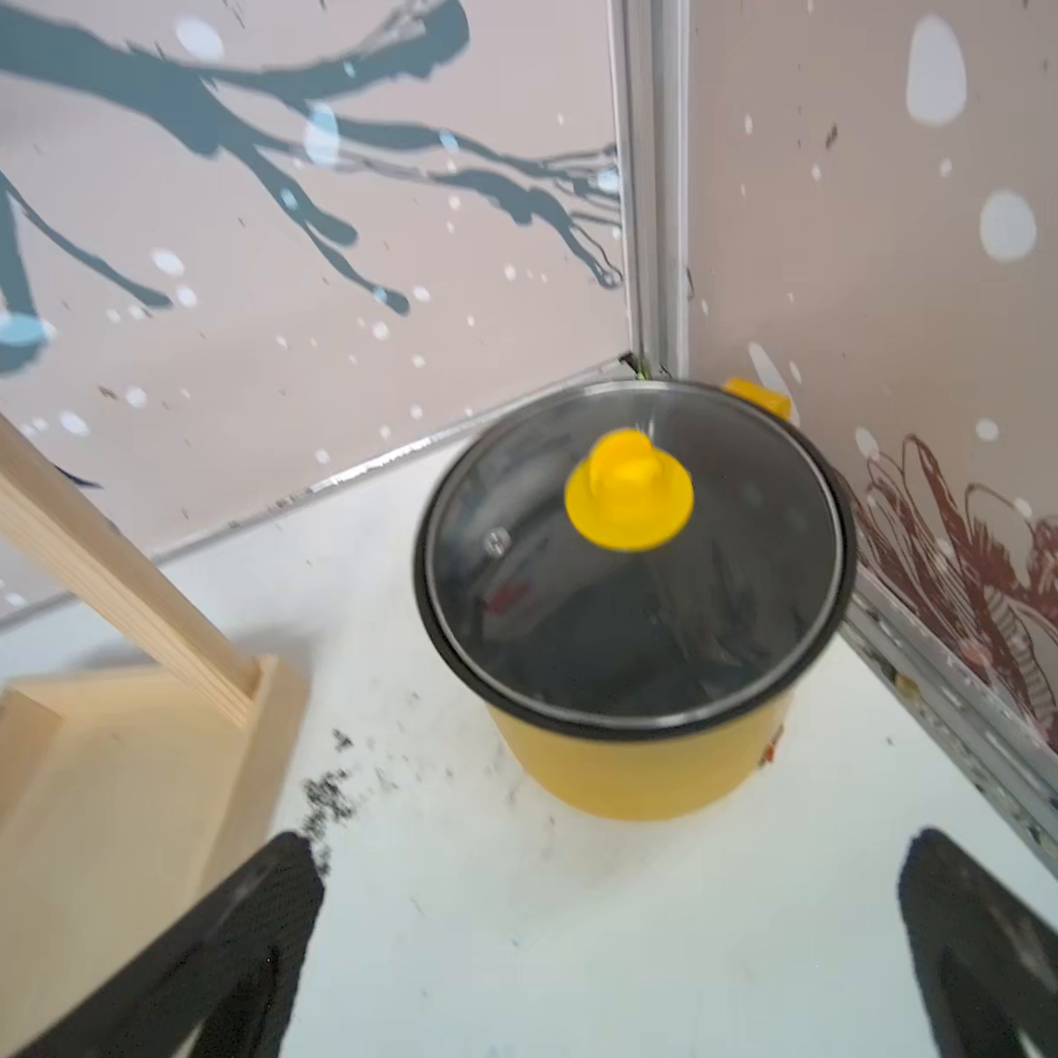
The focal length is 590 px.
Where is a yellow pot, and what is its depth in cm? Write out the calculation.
Position in the image: (633, 560)
Opposite edges: (438, 485), (798, 676)
Span in the image = sqrt((798 - 438)**2 + (676 - 485)**2) = 408 px
Real span ~ 16.3 cm
Distance = focal length * real span / span in the image = 590 * 16.3 / 408 = 23.6 cm
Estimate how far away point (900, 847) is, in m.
0.269
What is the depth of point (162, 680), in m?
0.316
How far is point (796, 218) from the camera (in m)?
0.331
